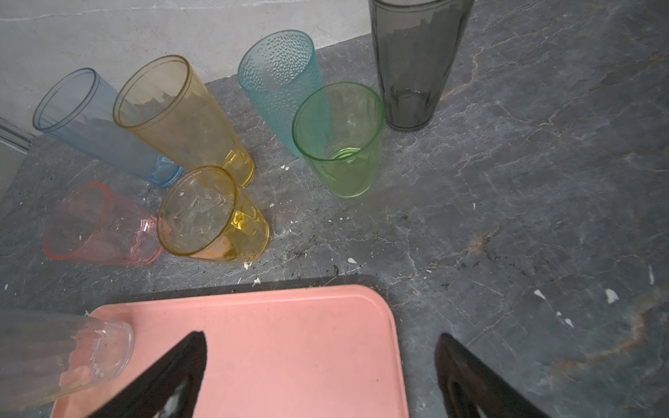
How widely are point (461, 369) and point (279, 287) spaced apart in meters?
0.208

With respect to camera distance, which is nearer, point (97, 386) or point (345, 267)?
point (345, 267)

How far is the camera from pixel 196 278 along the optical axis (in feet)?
0.957

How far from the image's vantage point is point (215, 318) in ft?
0.860

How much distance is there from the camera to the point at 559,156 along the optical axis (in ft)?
0.769

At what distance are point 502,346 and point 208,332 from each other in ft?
0.923

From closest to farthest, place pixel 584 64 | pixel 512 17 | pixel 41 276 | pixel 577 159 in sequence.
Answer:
pixel 577 159
pixel 584 64
pixel 512 17
pixel 41 276

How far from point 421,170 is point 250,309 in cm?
24.0

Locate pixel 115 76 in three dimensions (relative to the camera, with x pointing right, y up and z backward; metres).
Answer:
(-0.393, 0.242, -0.453)

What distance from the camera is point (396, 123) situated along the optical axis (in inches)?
11.14

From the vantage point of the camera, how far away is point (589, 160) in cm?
22.6

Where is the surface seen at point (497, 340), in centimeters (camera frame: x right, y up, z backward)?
(14.8, -10.2, -19.4)

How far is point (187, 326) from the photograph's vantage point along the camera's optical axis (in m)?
0.268

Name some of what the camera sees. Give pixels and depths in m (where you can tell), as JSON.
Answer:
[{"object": "bench", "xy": [524, 199], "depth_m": 0.228}, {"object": "clear glass", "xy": [65, 358]}, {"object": "blue glass", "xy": [94, 123]}, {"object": "tray", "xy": [289, 326], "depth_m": 0.238}]

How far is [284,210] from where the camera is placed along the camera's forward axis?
29.5cm

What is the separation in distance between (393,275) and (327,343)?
88 millimetres

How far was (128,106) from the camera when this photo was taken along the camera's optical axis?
0.231 m

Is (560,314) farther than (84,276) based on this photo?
No
